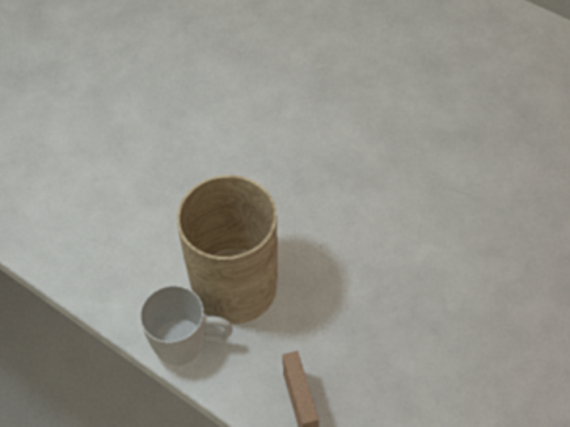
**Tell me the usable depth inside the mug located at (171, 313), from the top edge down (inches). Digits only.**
3.2

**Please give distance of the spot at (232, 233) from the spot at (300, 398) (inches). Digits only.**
10.2

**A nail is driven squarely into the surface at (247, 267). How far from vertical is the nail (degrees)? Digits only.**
90

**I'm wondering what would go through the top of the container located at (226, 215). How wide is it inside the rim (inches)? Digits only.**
4.5

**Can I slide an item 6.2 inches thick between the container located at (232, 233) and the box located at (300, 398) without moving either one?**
No

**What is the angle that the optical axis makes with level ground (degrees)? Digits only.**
57

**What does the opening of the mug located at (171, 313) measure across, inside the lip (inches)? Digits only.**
3.0

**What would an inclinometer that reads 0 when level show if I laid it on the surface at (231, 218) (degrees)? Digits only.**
89

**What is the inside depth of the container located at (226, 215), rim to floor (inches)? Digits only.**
6.6

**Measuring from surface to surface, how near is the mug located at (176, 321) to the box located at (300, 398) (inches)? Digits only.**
2.9

